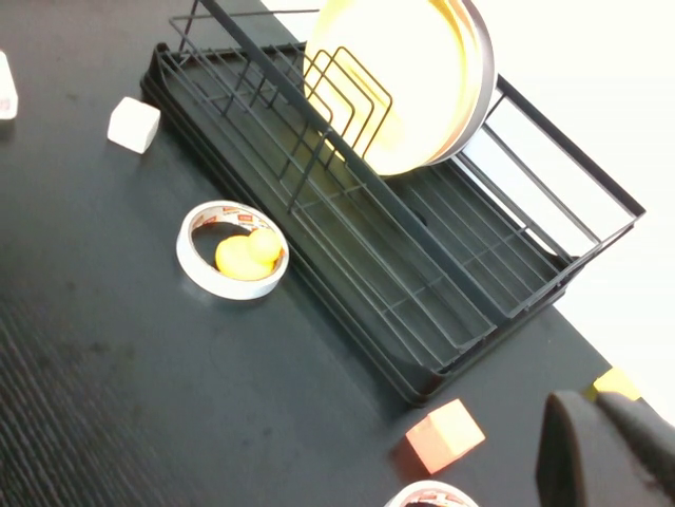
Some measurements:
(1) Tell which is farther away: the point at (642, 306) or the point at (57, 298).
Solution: the point at (642, 306)
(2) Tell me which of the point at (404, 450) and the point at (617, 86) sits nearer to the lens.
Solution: the point at (404, 450)
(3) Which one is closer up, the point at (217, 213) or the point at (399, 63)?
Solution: the point at (217, 213)
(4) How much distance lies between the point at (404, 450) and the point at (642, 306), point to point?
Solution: 33.9 cm
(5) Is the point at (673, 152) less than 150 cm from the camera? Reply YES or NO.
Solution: YES
